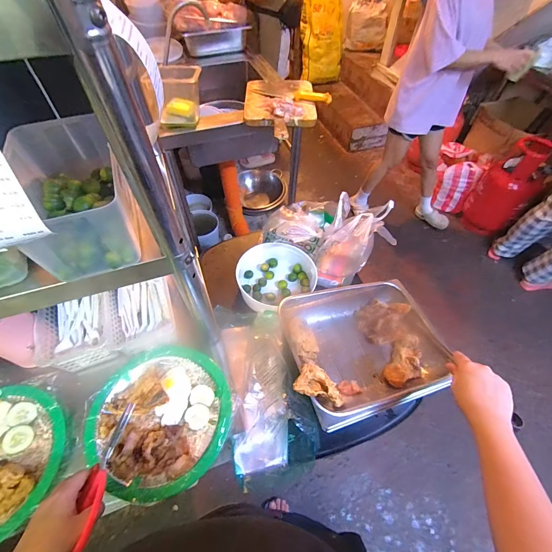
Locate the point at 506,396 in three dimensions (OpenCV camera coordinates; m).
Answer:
(0.325, 0.171, 0.429)

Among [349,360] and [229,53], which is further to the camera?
[229,53]

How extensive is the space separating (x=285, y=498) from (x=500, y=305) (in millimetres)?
1500

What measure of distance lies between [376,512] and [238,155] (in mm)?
1467

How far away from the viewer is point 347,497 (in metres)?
1.13

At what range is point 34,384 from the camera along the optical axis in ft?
1.92

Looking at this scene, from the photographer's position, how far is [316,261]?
811 mm

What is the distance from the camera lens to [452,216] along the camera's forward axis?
1974 mm

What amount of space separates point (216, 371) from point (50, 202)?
1.280 ft

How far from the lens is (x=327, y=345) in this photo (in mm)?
649

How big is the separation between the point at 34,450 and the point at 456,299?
75.46 inches

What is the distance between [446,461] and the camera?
1.18 metres

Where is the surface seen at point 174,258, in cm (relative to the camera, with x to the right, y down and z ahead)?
(-14.1, -2.4, 42.2)

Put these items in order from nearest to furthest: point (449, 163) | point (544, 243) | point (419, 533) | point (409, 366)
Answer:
point (409, 366)
point (419, 533)
point (544, 243)
point (449, 163)

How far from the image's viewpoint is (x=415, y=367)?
2.142 feet

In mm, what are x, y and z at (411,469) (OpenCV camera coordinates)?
(537, 766, 1201)

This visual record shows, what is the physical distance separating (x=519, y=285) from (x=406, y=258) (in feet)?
2.02

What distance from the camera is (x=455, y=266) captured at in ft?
5.85

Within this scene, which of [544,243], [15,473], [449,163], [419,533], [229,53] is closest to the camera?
[15,473]

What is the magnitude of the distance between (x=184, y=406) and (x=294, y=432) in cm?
23.2

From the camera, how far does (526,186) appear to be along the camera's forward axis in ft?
5.27

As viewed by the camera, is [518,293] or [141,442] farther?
[518,293]
